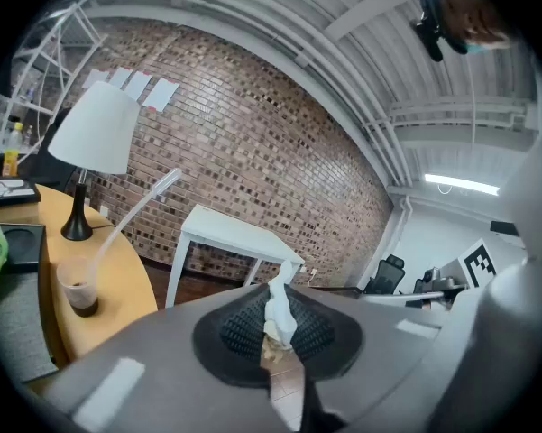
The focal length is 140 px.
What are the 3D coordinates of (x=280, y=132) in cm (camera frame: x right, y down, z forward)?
(8.7, -83.8, 121.8)

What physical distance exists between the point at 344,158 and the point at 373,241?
210.3cm

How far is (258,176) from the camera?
125.0cm

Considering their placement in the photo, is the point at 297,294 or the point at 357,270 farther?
the point at 357,270

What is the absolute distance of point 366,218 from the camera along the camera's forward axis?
7.250ft

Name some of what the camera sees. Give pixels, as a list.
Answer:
- tissue [279,312]
- table [120,276]

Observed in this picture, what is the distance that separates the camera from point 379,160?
1.996 m

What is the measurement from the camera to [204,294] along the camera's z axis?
3.641ft

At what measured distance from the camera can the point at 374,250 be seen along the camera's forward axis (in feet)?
9.003

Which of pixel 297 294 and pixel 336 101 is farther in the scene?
pixel 336 101

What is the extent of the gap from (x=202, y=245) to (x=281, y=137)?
1.310 metres

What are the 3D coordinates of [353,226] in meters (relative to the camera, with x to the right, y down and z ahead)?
(1.376, 0.174, 2.067)

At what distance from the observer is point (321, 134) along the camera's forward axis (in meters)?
1.409

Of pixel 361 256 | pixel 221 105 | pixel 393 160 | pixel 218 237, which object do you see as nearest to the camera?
pixel 218 237

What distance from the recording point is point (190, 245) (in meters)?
1.153

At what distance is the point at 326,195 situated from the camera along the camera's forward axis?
5.427 feet

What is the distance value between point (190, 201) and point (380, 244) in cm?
384.9

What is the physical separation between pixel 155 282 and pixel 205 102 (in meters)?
1.613
